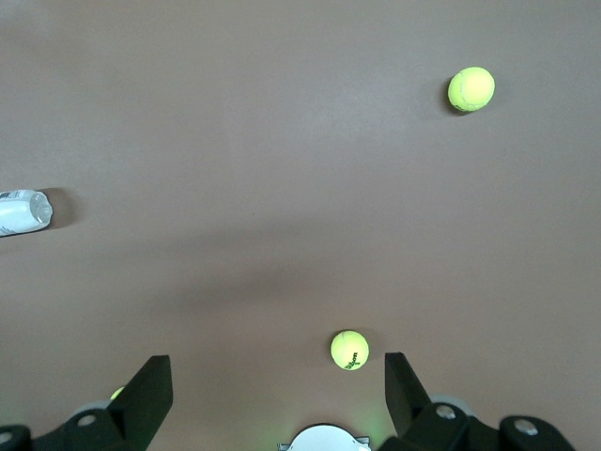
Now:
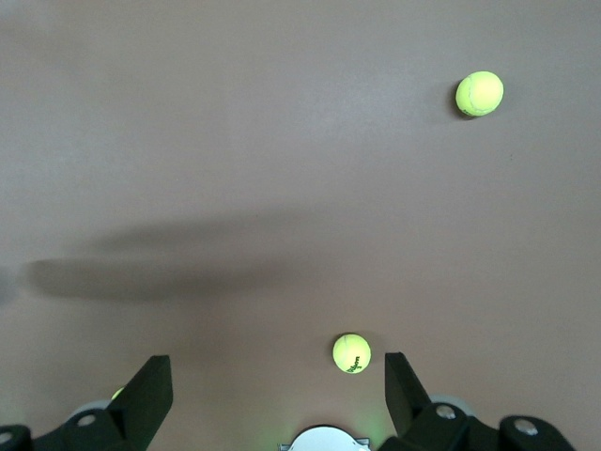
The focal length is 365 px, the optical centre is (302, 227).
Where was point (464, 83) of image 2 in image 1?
[456, 78]
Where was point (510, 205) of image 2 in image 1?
[505, 199]
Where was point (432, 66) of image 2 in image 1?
[424, 63]
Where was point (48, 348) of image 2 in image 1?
[47, 348]
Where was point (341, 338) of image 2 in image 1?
[339, 335]
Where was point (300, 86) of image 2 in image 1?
[295, 85]
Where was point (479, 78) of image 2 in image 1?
[470, 74]
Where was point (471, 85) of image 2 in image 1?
[463, 81]
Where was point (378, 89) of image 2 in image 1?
[372, 87]
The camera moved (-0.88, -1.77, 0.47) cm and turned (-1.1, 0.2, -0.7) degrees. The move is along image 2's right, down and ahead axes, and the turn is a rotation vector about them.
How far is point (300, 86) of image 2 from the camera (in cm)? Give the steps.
Same point in image 1: (295, 85)
Lens distortion: small
Without the rotation = (295, 85) rotated by (1.1, -0.2, 0.7) degrees = (295, 77)
Disparity in y = 77 - 86 = -9 px, too small to triangulate
Depth by eye ≈ 59.6 cm
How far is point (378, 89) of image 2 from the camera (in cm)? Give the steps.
Same point in image 1: (372, 87)
Lens distortion: small
Without the rotation = (372, 87) rotated by (1.1, -0.2, 0.7) degrees = (373, 80)
Disparity in y = 80 - 89 = -9 px, too small to triangulate
Depth by eye ≈ 59.3 cm
